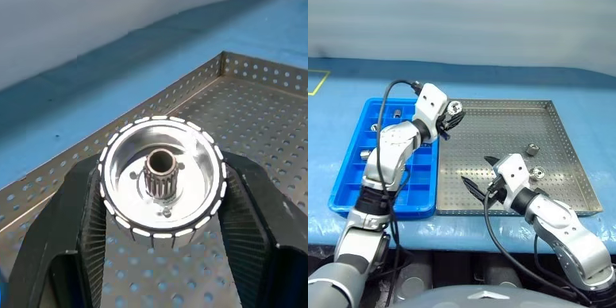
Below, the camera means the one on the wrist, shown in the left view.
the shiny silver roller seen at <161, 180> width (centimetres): 3
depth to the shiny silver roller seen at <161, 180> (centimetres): 8
